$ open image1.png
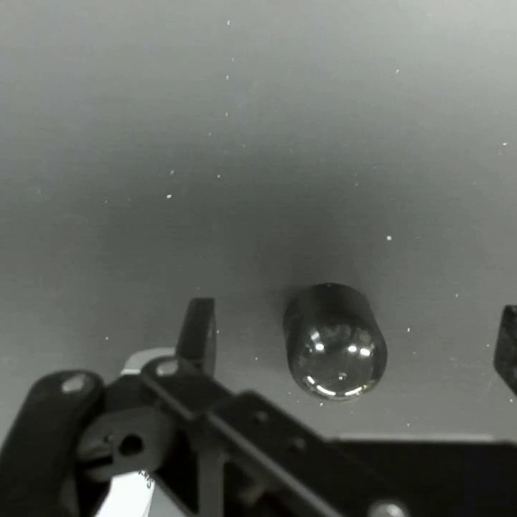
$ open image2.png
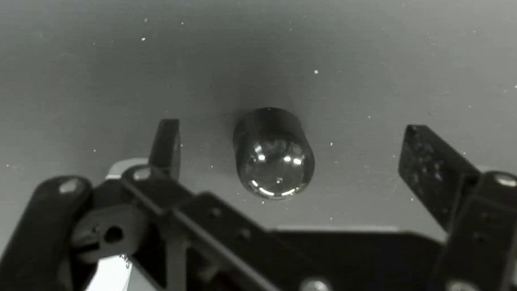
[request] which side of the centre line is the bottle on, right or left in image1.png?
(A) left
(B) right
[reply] (A)
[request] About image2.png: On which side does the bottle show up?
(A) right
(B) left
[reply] (B)
